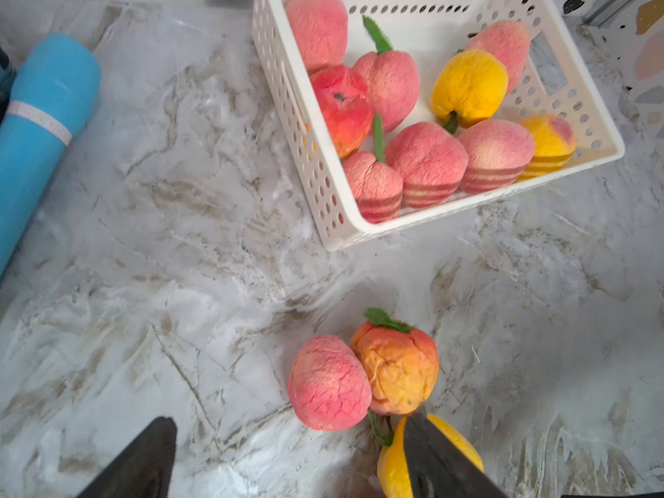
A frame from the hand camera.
**Question:** In the camera's view, which way, left or right, should the blue cylinder at (59, 77) be pushed to move it toward the gripper?
**Answer:** right

**Question:** If this photo were cropped to just its left half, would most of the blue cylinder at (59, 77) survive the crop?
**Answer:** yes

**Question:** Tearing strips off a print of this image starting at its bottom, which of the speckled pink peach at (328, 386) or the blue cylinder at (59, 77) is torn away first?
**Answer:** the speckled pink peach

